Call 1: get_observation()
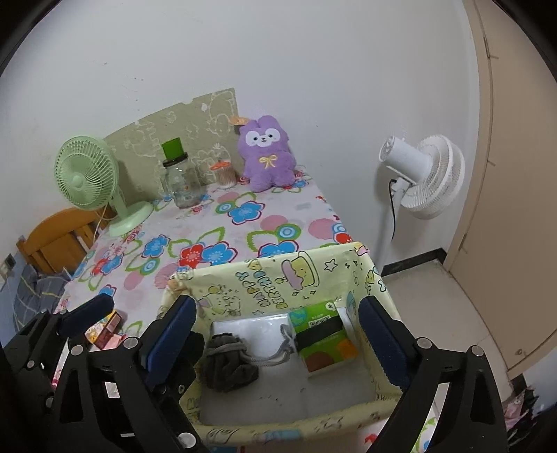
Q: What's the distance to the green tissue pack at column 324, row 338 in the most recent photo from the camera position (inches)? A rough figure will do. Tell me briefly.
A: Looks like 7 inches.
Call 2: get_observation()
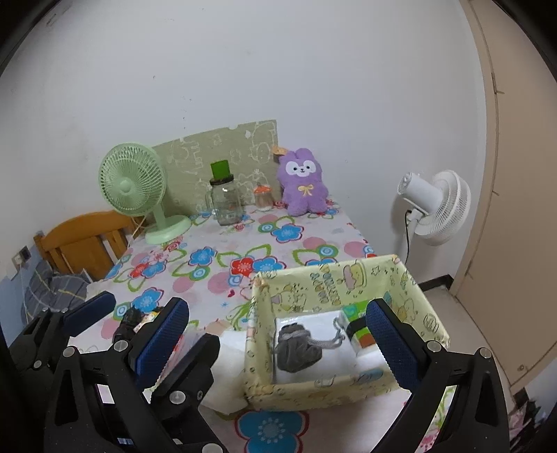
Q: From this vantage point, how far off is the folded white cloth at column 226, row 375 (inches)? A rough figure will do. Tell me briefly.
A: 9 inches, roughly.
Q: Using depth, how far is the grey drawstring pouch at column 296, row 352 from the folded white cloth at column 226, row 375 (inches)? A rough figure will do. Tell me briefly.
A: roughly 4 inches
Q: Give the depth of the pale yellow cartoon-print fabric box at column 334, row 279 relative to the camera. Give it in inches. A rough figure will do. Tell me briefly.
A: I'd say 11 inches.
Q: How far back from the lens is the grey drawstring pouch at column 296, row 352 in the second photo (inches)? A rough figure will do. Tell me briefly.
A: The depth is 9 inches.
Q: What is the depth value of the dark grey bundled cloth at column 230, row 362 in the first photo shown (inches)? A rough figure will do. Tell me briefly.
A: That's 7 inches.
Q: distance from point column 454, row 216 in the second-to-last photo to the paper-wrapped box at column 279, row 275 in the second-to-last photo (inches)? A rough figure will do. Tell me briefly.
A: 47 inches
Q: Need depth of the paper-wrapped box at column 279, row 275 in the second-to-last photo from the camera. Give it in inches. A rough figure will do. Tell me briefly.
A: I'd estimate 8 inches.
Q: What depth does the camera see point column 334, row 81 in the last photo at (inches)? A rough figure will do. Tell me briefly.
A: Roughly 22 inches from the viewpoint.
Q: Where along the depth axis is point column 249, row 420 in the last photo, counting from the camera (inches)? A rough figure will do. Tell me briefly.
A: Somewhere near 7 inches.
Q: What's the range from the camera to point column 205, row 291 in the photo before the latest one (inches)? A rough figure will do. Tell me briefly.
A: The depth is 8 inches.
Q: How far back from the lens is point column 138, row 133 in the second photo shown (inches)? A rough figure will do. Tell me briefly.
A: Approximately 23 inches.
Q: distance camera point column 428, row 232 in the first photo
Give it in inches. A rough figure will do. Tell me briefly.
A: 38 inches, roughly.
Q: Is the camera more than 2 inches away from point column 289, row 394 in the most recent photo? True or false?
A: True
